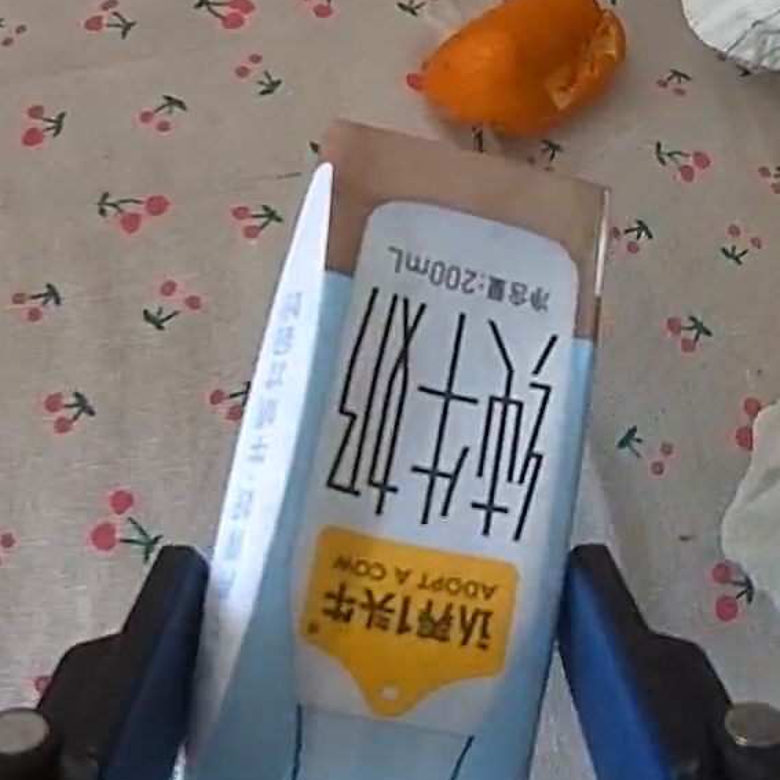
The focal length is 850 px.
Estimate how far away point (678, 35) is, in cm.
25.0
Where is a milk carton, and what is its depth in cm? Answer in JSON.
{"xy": [417, 506], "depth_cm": 11.0}
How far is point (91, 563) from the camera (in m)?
0.172
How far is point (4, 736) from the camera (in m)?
0.071
